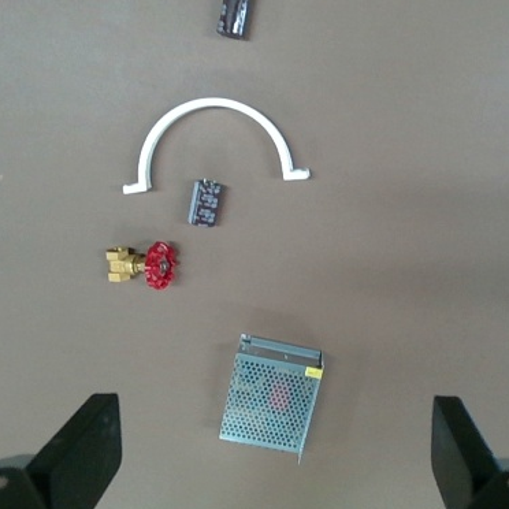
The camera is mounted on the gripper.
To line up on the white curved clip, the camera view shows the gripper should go up.
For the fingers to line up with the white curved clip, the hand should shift 10.0 centimetres left.
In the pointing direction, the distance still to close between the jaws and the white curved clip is 39.9 centimetres.
